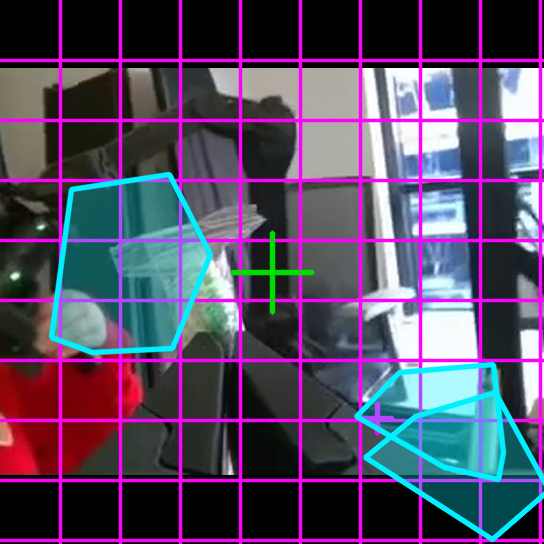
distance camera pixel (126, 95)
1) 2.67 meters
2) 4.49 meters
1)
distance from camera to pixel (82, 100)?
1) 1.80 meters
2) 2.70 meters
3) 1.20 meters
2)
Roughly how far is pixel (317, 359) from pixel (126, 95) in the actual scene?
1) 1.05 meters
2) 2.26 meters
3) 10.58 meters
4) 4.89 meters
2)
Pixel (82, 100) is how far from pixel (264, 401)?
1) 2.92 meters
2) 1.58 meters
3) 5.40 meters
1)
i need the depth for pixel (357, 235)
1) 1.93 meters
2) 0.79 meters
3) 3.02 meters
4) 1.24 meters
1)
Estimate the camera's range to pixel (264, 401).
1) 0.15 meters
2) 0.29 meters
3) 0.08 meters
3)
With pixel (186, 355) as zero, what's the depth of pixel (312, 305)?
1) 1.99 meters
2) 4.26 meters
1)
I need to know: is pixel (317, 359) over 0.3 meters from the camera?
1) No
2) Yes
2)
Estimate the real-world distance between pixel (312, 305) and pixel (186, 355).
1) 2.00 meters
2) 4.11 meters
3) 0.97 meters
1)
